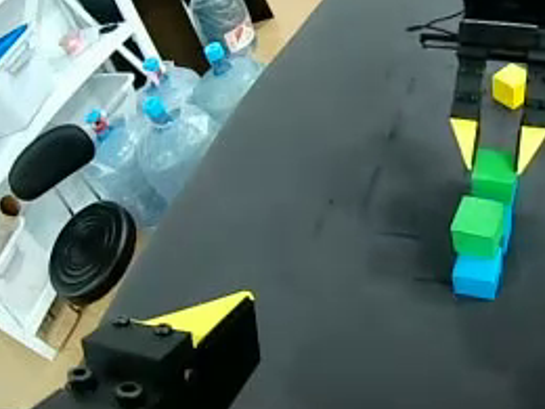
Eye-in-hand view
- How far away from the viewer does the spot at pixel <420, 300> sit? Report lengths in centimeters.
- Approx. 31.4 centimeters.
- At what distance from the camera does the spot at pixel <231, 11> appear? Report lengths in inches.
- Approx. 80.0 inches.
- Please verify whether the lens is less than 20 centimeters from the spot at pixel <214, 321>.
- Yes.
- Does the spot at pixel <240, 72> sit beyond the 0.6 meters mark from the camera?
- Yes.
